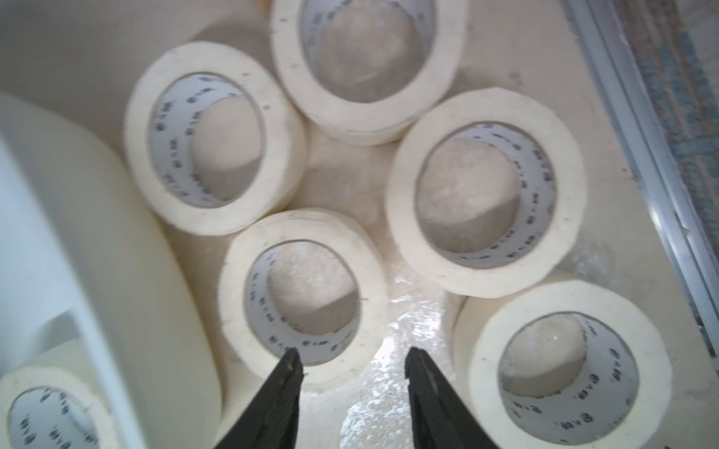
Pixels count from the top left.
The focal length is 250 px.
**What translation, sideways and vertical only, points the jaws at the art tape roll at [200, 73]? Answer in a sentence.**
In the plane at right angles to the fingers, the tool must move to align with the art tape roll at [200, 73] by 0.101 m left and 0.096 m up.

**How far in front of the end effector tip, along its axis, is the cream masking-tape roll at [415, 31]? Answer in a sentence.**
Moving straight along its axis, the tool tip reaches the level of the cream masking-tape roll at [415, 31] after 0.157 m.

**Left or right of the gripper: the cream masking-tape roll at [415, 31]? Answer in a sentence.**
Compared with the jaws, the cream masking-tape roll at [415, 31] is off to the right.

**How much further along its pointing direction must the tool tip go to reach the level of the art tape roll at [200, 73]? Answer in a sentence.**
Measured along the approach axis, the fingertips are short of the art tape roll at [200, 73] by 0.122 m.

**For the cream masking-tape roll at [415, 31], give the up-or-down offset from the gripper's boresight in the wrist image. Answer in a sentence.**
To line the gripper up with the cream masking-tape roll at [415, 31] in its own frame, it must move 0.122 m up.

